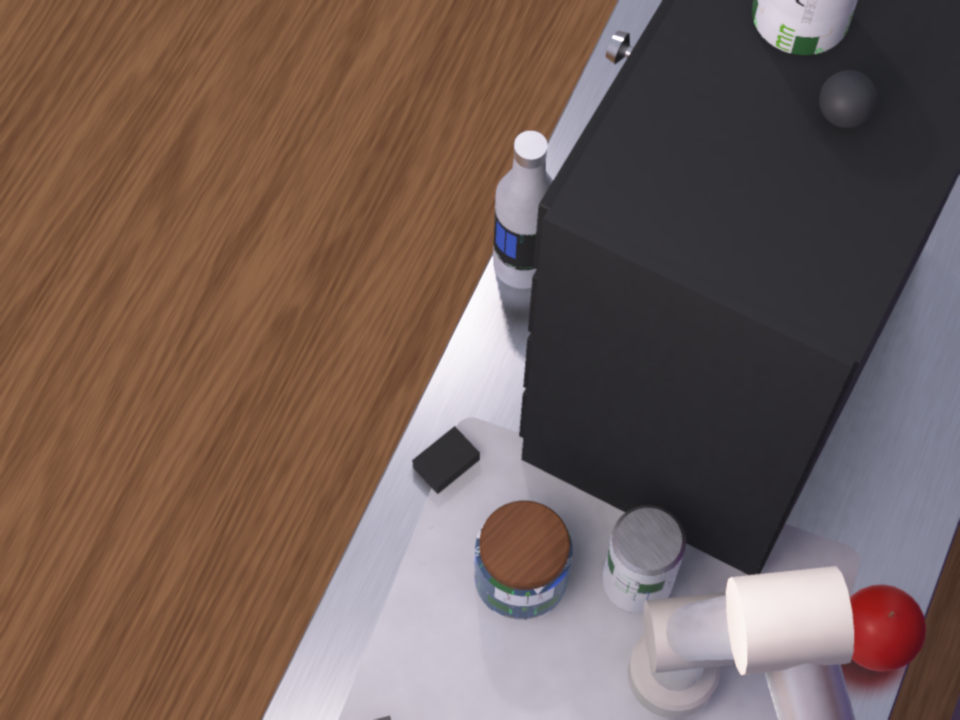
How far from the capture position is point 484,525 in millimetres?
1719

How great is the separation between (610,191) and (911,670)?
4.531 ft

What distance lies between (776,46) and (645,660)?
23.03 inches

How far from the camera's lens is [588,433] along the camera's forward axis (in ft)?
5.621

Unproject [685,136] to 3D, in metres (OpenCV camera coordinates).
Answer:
(0.155, -0.169, 1.442)

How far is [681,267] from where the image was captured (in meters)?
1.396

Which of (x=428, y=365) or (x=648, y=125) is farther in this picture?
(x=428, y=365)

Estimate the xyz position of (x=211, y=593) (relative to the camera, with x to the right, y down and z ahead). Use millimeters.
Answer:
(-368, 320, 2624)

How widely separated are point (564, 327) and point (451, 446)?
0.321 meters

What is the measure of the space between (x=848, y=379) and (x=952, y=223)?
63.3cm

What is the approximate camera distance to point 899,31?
1.484 metres

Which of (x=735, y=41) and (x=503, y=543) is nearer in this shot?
(x=735, y=41)

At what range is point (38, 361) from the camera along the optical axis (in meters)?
2.765

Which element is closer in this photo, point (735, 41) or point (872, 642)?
point (735, 41)

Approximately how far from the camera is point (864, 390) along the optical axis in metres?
1.890

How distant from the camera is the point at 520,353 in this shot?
190.2 centimetres

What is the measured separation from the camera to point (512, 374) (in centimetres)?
189.2
